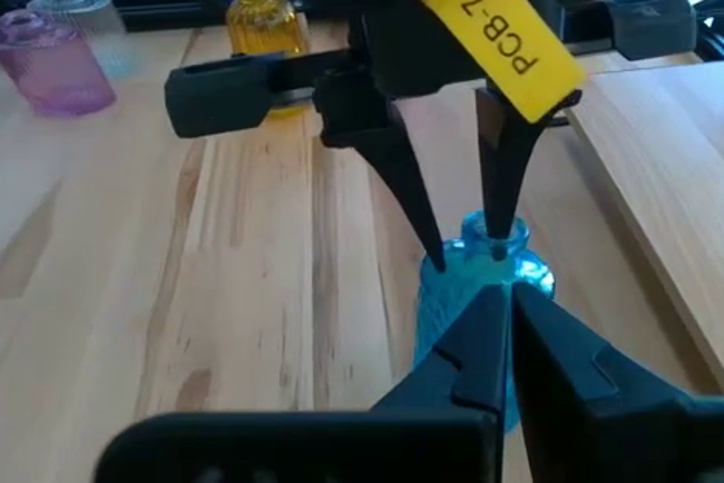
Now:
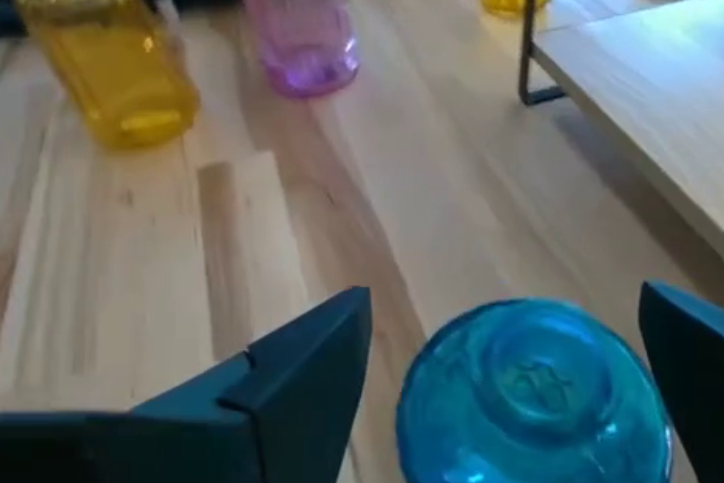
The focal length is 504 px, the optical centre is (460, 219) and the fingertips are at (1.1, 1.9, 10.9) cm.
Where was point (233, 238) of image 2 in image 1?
[330, 184]
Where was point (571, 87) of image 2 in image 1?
[572, 119]
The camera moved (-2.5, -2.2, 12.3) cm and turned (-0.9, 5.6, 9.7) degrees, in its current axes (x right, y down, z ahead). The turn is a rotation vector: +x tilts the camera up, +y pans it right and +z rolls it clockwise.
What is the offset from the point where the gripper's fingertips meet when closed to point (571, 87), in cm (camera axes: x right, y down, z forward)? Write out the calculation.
Same point in image 1: (572, 119)
Lens distortion: small
Without the rotation = (572, 119) rotated by (0.9, -5.6, -9.7) degrees = (503, 99)
Disparity in x = 503 - 571 = -68 px
Pixels from centre = 503 - 460 = 43 px
Depth = (focal length * move right - pixels from centre * move ahead) / disparity = (504 * (-2.5) - 43 * 12.3) / (-68) = (-1260 - 528.9) / (-68) = -1788.9 / (-68) = 26.3 cm
Right of the camera = (x - centre x) * depth / focal length = (571 - 460) * 26.3 / 504 = 5.8 cm
Down from the camera = (y - centre y) * depth / focal length = (87 - 219) * 26.3 / 504 = -6.9 cm
From the fingertips = (right, down, depth) - fingertips = (5.8, -6.9, 26.3) - (1.1, 1.9, 10.9) = (4.7, -8.8, 15.4) cm
Is that point where the fingertips would close? no
